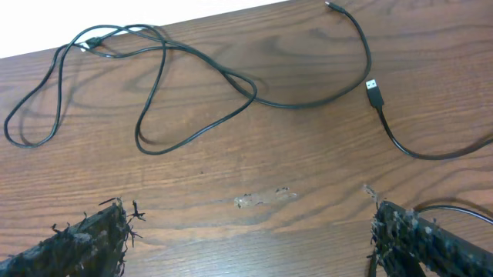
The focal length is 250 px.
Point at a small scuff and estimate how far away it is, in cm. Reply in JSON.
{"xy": [271, 196], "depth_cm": 32.7}
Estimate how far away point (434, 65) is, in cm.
34.9
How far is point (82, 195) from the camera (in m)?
0.36
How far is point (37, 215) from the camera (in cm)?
35.8
